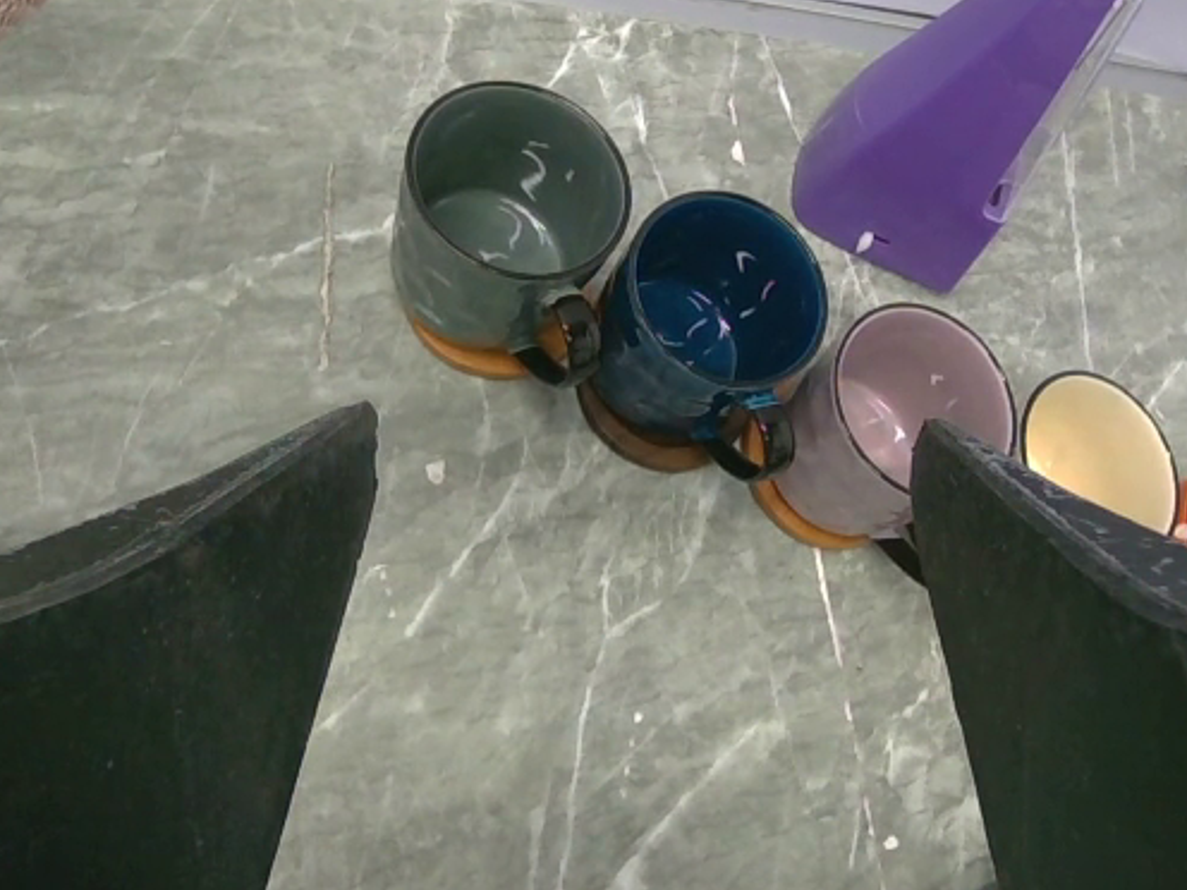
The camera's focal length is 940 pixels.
[request] If the camera photo were rotated 360 degrees, which side of the dark green-grey cup at (515, 187) would the lilac cup at (908, 364) appear on: left or right?
[reply] right
[request] If you stood in front of the camera looking at it, would the lilac cup at (908, 364) be on your left?
[reply] yes
[request] In a left-right mirrored copy of the photo, which side of the dark green-grey cup at (515, 187) is the navy cup at (716, 293) on, left or right?
[reply] left
